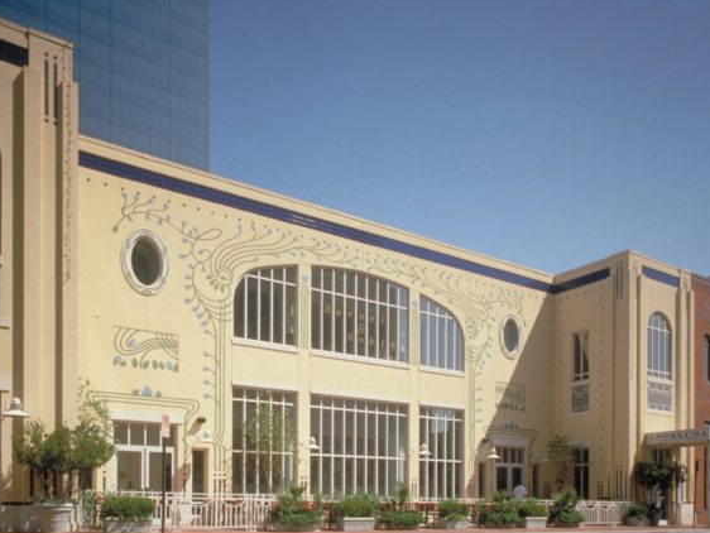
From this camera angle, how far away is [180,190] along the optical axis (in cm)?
3087

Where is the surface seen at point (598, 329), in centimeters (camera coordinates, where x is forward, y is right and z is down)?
(4365, 1015, 261)

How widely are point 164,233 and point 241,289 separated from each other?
3.59 metres

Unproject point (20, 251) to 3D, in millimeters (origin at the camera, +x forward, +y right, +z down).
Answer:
(25060, -8050, -350)

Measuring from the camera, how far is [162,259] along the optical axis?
3018 cm

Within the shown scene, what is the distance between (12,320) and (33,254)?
166cm

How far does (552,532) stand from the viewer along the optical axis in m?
32.6

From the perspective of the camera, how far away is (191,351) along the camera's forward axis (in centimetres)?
3062

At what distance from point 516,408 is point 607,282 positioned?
6.57 m

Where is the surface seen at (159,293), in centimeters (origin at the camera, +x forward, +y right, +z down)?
(2998, -562, 78)

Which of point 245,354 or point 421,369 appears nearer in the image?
point 245,354

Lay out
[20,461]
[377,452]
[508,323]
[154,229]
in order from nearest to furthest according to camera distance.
1. [20,461]
2. [154,229]
3. [377,452]
4. [508,323]

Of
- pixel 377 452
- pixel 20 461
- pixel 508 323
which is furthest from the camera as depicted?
pixel 508 323

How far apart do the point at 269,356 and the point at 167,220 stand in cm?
571

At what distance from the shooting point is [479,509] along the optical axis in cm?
3442

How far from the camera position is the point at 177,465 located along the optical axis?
2977 centimetres

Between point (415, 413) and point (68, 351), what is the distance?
1584cm

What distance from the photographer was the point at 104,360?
28227 millimetres

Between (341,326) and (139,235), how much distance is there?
9011mm

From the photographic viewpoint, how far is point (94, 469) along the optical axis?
26431 mm

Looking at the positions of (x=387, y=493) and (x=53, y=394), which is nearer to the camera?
(x=53, y=394)

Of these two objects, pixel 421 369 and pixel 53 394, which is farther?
pixel 421 369

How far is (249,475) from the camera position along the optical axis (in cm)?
3198
